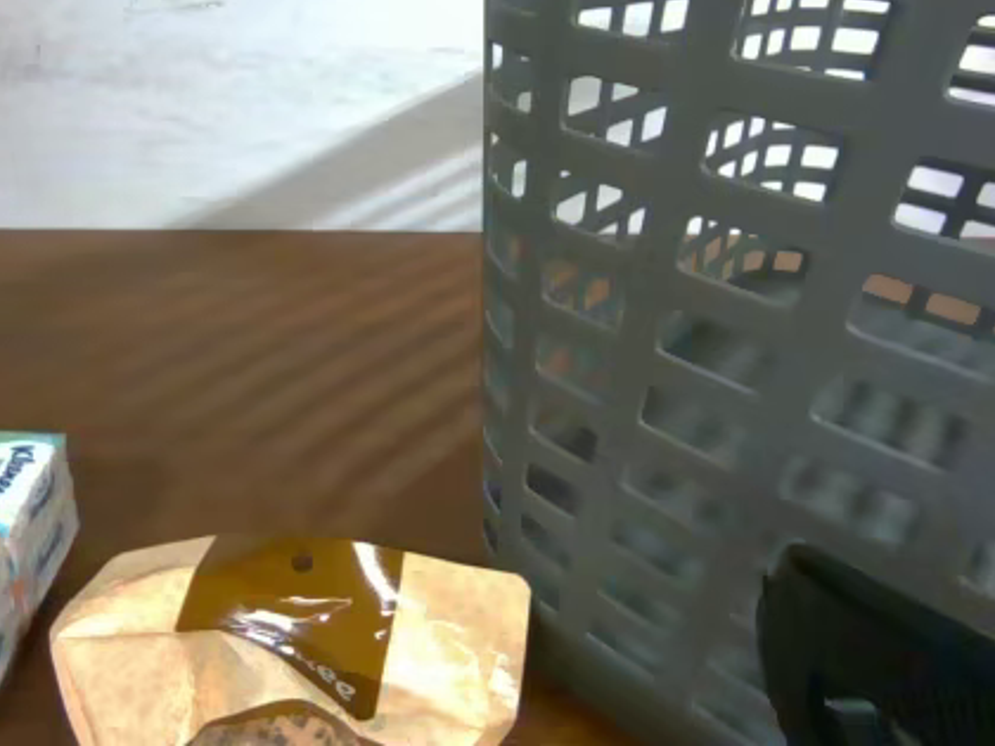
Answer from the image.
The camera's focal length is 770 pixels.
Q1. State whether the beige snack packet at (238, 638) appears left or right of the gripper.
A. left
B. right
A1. A

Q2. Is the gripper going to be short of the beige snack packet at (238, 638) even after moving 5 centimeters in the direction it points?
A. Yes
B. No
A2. A

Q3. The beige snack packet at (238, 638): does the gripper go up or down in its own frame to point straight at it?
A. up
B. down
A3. B

